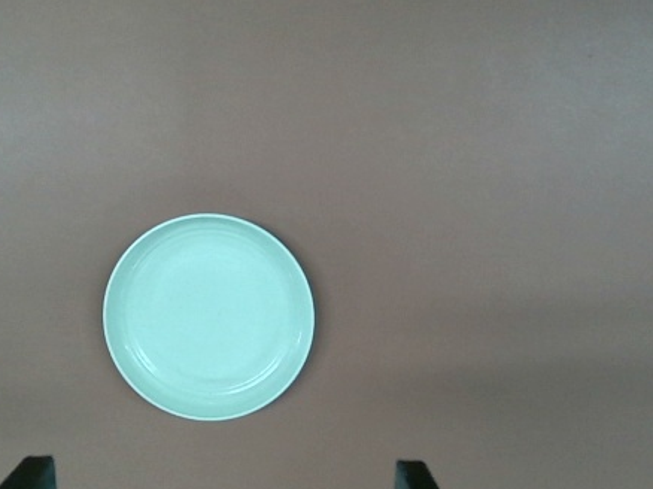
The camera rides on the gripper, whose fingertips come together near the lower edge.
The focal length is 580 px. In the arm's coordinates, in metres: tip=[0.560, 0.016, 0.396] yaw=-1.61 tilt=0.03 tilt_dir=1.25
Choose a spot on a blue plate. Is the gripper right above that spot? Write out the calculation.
Blue plate: pixel (207, 304)
Spot straight below the gripper: (267, 282)
Error right in the picture ≈ -0.057 m
Error up in the picture ≈ -0.021 m
Picture right, in the arm's axes = (cos(yaw), sin(yaw)) = (cos(-1.61), sin(-1.61)) = (-0.039, -0.999)
Picture up, in the arm's axes = (-sin(yaw), cos(yaw)) = (0.999, -0.039)
Move = error right × picture right + error up × picture up = -0.057 × (-0.039, -0.999) + (-0.021) × (0.999, -0.039) = (-0.019, 0.058) m
Goal = tip + move = (0.560, 0.016) + (-0.019, 0.058) = (0.541, 0.074) m
Distance to move = √((-0.019)² + 0.058²) = 0.061 m
Lined up (within 0.02 m)? 0.061 ≥ 0.02, so no
